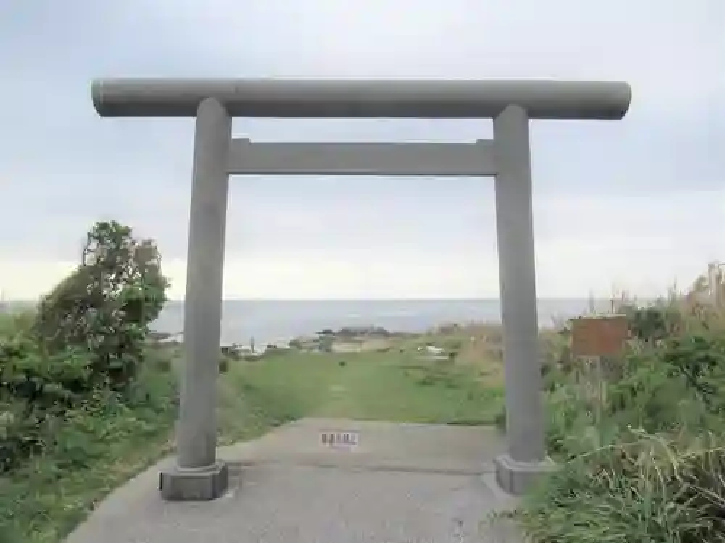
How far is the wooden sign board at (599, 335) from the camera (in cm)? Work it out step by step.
Edge pixels: (571, 335), (628, 335)
True size ≈ 37.7 cm
Apparent size = 628 - 571 = 57 px
Focal length ≈ 580 px
Depth = focal length × true size / apparent size = 580 × 37.7 / 57 = 383.6 cm
